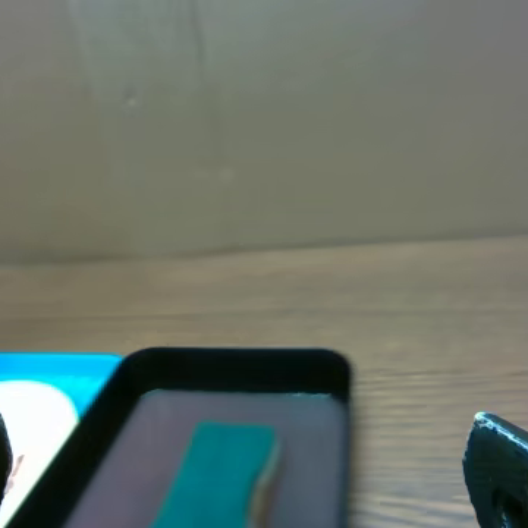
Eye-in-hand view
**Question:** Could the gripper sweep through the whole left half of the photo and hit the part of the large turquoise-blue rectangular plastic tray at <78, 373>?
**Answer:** yes

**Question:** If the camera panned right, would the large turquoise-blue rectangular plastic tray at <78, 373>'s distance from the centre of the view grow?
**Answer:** yes

